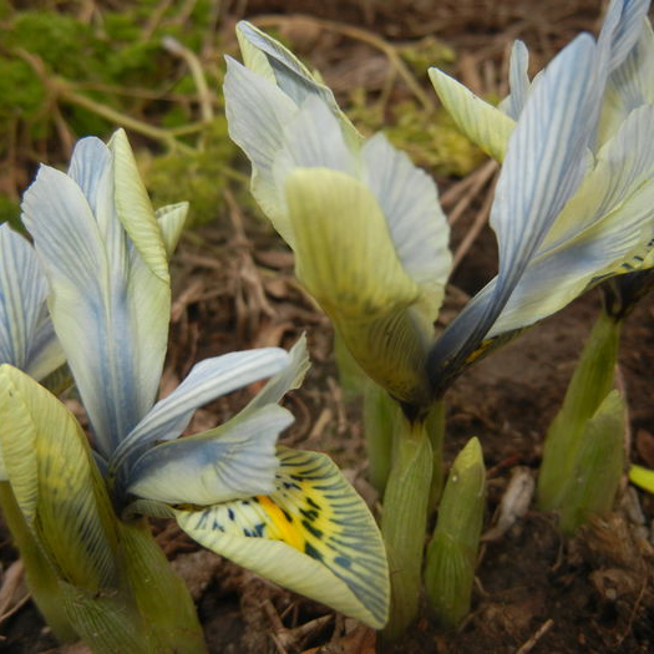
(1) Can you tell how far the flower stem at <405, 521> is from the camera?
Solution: It's 20.5 cm away.
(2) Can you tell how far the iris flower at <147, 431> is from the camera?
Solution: It's 18.8 cm away.
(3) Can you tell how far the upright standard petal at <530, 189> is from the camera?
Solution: It's 17.7 cm away.
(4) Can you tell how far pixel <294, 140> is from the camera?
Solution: It's 16.6 cm away.
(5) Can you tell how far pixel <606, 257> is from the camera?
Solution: It's 18.5 cm away.
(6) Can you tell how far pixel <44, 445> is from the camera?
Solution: It's 17.7 cm away.
